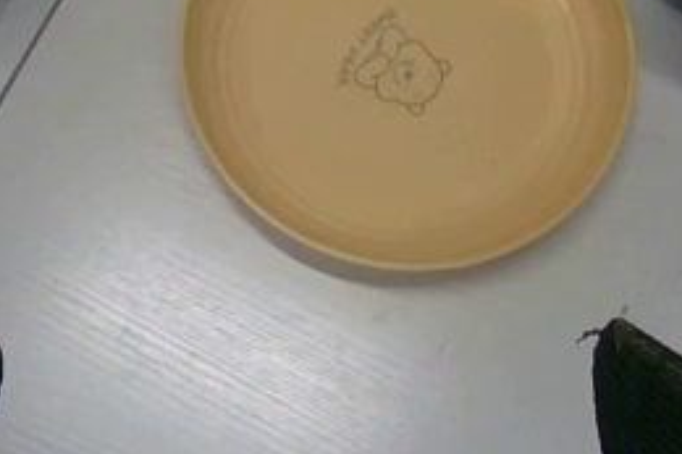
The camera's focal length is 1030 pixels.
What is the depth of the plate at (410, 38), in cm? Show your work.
Actual size ≈ 19.7 cm
Opposite edges: (182, 57), (633, 57)
Size in the image = 633 − 182 = 451 px
Depth = focal length × actual size / size in the image = 1030 × 19.7 / 451 = 45.0 cm
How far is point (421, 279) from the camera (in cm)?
44.2
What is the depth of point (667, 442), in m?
0.113
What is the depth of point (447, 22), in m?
0.467
